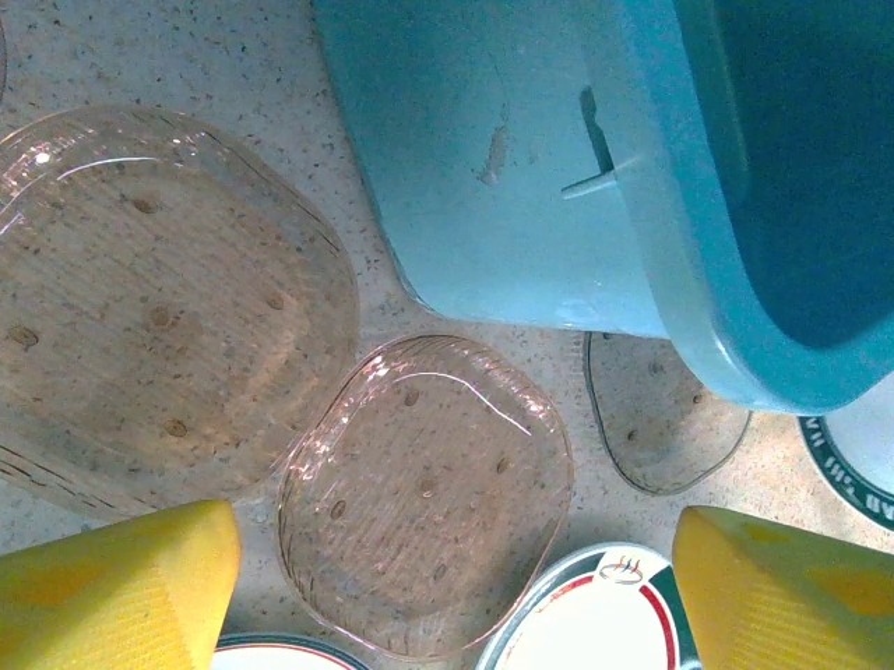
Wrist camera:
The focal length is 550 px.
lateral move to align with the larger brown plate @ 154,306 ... 12 centimetres left.
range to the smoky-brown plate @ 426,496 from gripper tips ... 19 centimetres.
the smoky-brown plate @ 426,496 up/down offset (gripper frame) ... 12 centimetres down.
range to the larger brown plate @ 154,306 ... 22 centimetres.
